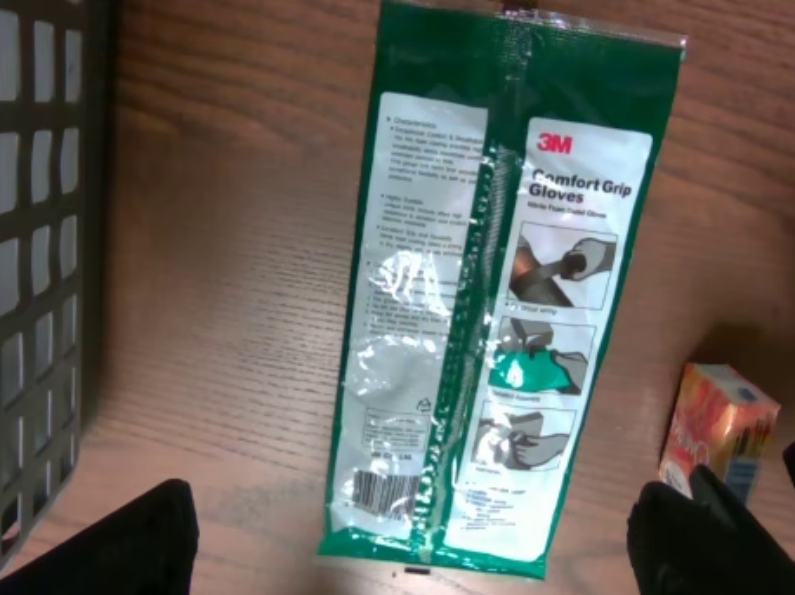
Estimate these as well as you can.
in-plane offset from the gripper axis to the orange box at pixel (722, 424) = 147 millimetres to the right, 90 millimetres down
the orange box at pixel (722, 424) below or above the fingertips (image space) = above
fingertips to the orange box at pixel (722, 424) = 223 millimetres
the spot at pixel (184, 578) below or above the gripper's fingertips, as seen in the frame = below
